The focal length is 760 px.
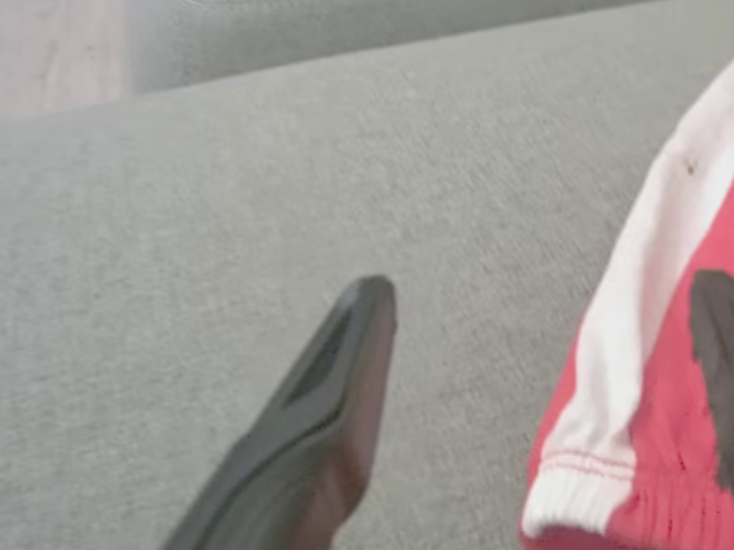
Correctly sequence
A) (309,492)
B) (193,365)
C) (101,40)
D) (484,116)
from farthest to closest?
(101,40) > (484,116) > (193,365) > (309,492)

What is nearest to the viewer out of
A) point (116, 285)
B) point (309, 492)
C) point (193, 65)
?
point (309, 492)

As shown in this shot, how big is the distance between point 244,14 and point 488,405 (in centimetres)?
37.8

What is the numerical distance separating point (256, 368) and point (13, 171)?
163 mm

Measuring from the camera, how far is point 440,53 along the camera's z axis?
0.359 meters

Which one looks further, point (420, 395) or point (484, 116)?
point (484, 116)

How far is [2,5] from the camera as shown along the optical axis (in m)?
1.291

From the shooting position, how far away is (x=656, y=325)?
18.1 centimetres

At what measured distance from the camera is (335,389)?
0.290 feet

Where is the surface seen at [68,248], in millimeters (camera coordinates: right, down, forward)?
(-99, -10, 282)

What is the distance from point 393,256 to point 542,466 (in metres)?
0.108

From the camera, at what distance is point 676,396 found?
0.161 metres

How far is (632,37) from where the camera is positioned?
341 millimetres

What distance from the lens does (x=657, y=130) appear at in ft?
0.913

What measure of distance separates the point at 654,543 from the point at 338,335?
0.081m

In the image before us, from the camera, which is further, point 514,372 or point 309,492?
point 514,372

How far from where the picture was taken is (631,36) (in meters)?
0.344

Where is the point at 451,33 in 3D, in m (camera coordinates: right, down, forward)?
(0.058, -0.170, 0.520)

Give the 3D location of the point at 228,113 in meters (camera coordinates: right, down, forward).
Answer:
(-0.058, -0.070, 0.342)

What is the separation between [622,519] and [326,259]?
0.461 ft

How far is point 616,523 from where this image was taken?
0.458ft

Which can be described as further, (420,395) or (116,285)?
(116,285)

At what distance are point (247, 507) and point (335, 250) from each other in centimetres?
18.5
